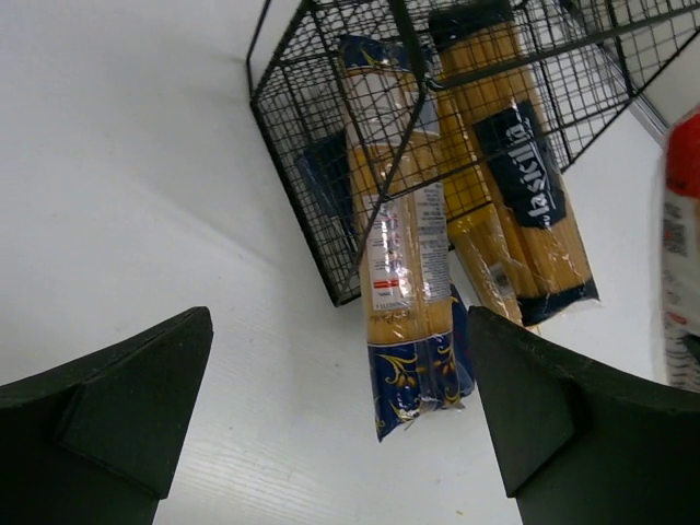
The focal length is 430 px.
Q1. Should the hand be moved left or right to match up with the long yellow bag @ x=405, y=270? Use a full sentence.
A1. To line up with the long yellow bag @ x=405, y=270, the gripper must shift right.

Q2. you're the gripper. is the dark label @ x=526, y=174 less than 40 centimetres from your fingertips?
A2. Yes

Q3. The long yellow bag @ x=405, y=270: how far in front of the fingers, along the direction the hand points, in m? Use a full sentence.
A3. Moving straight along its axis, the tool tip reaches the level of the long yellow bag @ x=405, y=270 after 0.106 metres.

